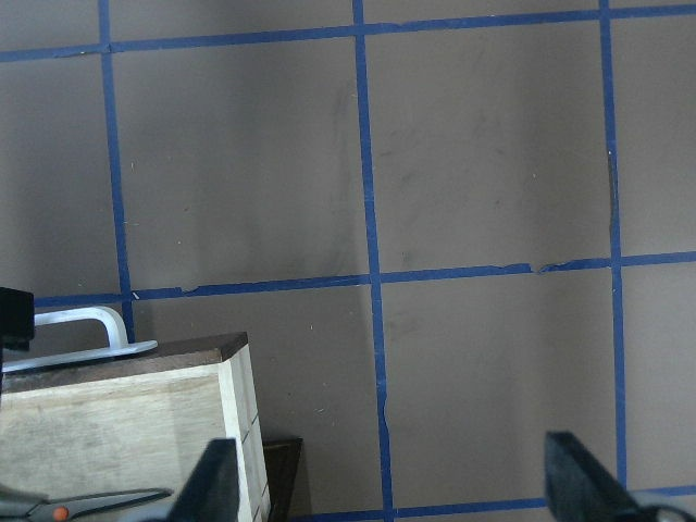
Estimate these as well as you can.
[INFO] the scissors at pixel (17, 506) vertical misalignment, end effector frame: Down: 14.6 centimeters.
[INFO] side offset the scissors at pixel (17, 506): Left: 26.3 centimeters.
